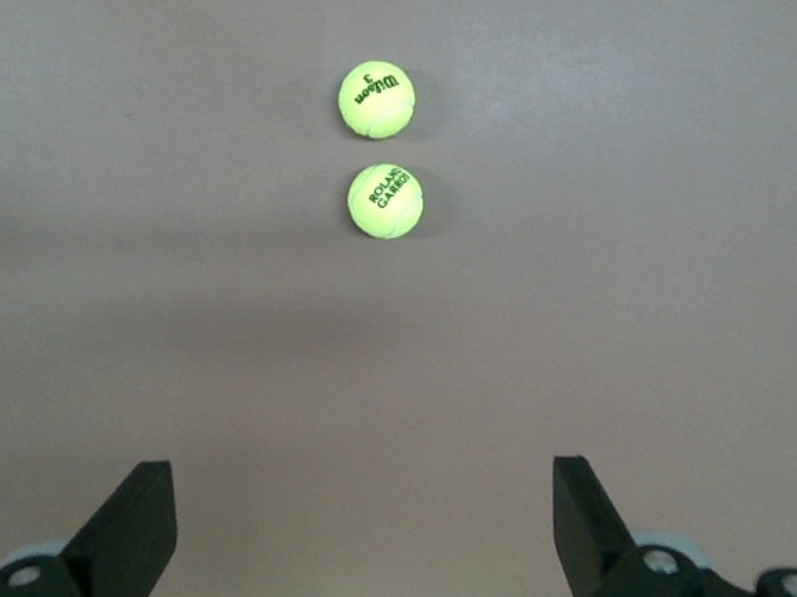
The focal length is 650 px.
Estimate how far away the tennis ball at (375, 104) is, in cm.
57.3
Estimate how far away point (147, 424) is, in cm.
67.0
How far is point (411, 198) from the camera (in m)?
0.574
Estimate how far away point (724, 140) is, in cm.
61.4
